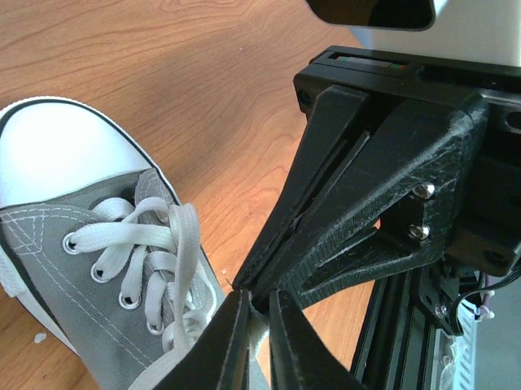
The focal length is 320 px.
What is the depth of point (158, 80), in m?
0.25
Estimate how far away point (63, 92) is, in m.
0.20
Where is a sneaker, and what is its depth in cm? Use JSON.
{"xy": [103, 260], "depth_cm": 12.8}
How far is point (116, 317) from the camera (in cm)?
13.1
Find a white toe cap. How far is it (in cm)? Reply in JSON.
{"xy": [60, 148], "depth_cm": 14.4}
